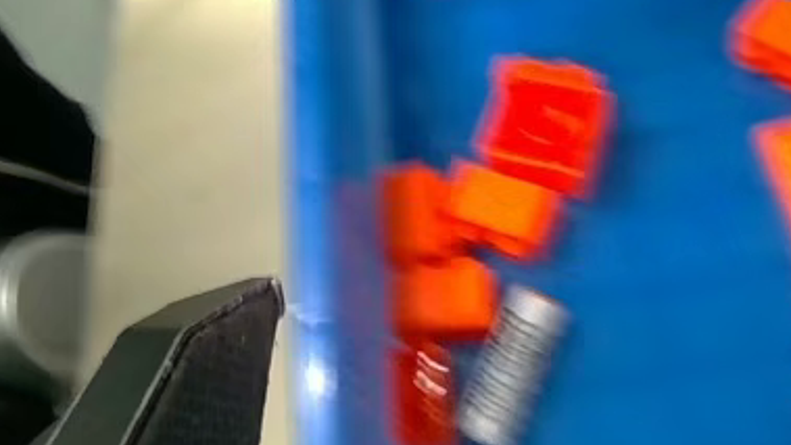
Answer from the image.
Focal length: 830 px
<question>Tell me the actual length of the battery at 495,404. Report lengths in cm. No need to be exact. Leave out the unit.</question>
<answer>5</answer>
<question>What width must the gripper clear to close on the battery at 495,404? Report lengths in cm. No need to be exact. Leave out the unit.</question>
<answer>2</answer>
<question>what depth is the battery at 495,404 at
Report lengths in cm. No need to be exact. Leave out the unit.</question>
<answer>23</answer>
